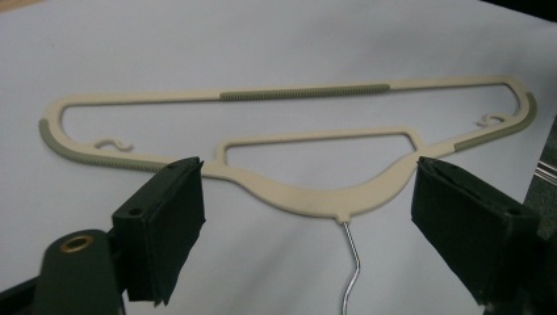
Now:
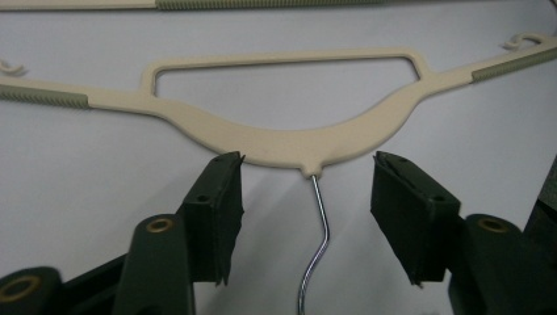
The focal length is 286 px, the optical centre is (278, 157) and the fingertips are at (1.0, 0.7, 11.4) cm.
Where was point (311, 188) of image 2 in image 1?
[343, 232]
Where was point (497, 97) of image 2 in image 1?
[475, 164]
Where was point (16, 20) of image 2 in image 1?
[124, 111]
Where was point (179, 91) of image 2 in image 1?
[242, 161]
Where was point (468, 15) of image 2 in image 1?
[449, 99]
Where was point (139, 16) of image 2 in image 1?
[207, 105]
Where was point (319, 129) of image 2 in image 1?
[346, 188]
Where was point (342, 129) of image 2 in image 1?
[362, 188]
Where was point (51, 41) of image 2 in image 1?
[149, 125]
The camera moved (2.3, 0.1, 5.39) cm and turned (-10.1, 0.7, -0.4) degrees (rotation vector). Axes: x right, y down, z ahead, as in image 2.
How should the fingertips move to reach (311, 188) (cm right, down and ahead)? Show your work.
Match in image 1: (343, 232)
Lens distortion: small
Without the rotation = (343, 232) rotated by (10.1, -0.7, 0.4) degrees = (337, 180)
Disparity in x = 337 - 311 = 26 px
Pixels from centre = 337 - 278 = 59 px
Depth = (focal length · move right - pixels from centre · move ahead) / disparity = (286 · 2.3 - 59 · 5.39) / 26 = (657.8 - 318.01) / 26 = 339.79 / 26 = 13.1 cm
Right of the camera = (x - centre x) · depth / focal length = (311 - 278) · 13.1 / 286 = 1.5 cm
Down from the camera = (y - centre y) · depth / focal length = (188 - 157) · 13.1 / 286 = 1.4 cm
Offset = (right, down, depth) - fingertips = (1.5, 1.4, 13.1) - (1.0, 0.7, 11.4) = (0.5, 0.7, 1.7) cm
If I closed now, would that point be between the fingertips? maybe
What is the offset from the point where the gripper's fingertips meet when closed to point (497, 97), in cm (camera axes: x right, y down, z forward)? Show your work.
Match in image 1: (475, 164)
Lens distortion: small
Without the rotation = (475, 164) rotated by (10.1, -0.7, 0.4) degrees = (472, 115)
Disparity in x = 472 - 497 = -25 px
Pixels from centre = 472 - 278 = 194 px
Depth = (focal length · move right - pixels from centre · move ahead) / disparity = (286 · 2.3 - 194 · 5.39) / (-25) = (657.8 - 1045.66) / (-25) = -387.86 / (-25) = 15.5 cm
Right of the camera = (x - centre x) · depth / focal length = (497 - 278) · 15.5 / 286 = 11.9 cm
Down from the camera = (y - centre y) · depth / focal length = (97 - 157) · 15.5 / 286 = -3.3 cm
Offset = (right, down, depth) - fingertips = (11.9, -3.3, 15.5) - (1.0, 0.7, 11.4) = (10.9, -4.0, 4.1) cm
If I closed now, would that point be between the fingertips? no
